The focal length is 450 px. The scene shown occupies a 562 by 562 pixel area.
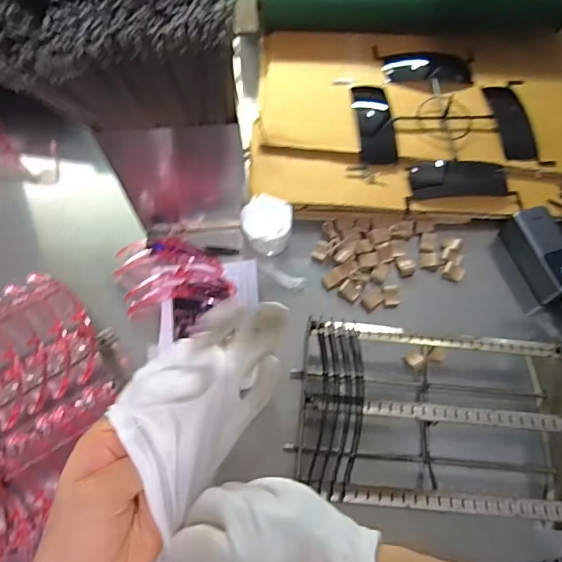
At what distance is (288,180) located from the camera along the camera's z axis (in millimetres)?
655

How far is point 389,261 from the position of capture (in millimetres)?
621

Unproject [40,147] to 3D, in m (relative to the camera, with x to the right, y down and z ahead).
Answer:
(-0.479, -0.269, 0.928)

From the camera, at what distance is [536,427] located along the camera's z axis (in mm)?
477

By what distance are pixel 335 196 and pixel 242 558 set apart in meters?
0.483

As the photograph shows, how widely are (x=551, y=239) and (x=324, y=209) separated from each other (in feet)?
1.035

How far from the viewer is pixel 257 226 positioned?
58.9cm

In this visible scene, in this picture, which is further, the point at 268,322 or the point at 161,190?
the point at 161,190

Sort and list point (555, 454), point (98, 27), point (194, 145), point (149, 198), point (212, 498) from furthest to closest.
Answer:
point (194, 145)
point (149, 198)
point (555, 454)
point (98, 27)
point (212, 498)

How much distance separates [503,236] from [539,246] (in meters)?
0.069

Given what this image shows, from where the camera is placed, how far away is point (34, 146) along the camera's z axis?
3.057 ft

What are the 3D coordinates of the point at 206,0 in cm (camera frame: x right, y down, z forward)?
(-5.8, -22.4, 35.9)

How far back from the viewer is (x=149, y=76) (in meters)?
0.407

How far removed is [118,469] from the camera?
0.282 m

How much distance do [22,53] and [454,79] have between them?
0.743m

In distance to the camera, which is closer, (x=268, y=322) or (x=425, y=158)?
(x=268, y=322)

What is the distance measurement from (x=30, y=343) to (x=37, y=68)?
0.281 meters

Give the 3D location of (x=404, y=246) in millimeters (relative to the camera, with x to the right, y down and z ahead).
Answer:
(180, -49, 633)

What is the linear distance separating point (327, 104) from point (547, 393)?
0.515 metres

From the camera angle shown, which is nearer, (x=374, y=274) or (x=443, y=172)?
(x=374, y=274)

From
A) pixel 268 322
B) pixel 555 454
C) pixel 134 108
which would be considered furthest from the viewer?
pixel 555 454

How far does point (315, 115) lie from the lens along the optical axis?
69.3cm

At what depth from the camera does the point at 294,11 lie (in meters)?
0.753
